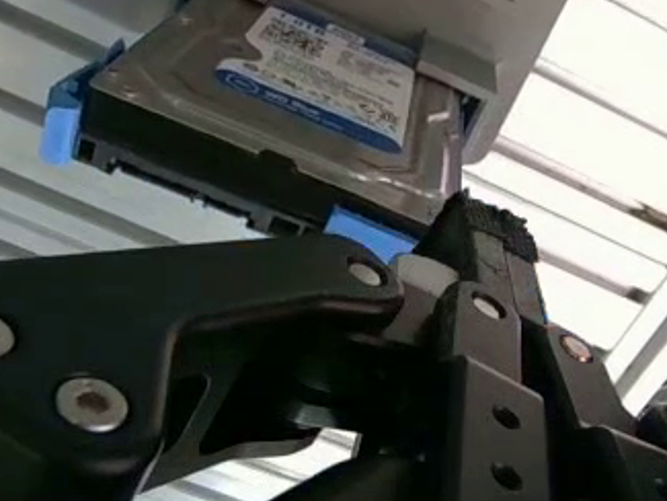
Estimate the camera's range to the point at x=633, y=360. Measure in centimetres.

41 cm

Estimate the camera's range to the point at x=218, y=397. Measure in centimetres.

10 cm

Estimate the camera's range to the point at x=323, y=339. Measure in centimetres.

11 cm

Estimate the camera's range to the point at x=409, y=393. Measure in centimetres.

11 cm

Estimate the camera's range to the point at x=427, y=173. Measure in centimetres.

24 cm

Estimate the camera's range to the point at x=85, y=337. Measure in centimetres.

8 cm

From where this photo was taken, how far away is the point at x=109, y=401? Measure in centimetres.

8 cm

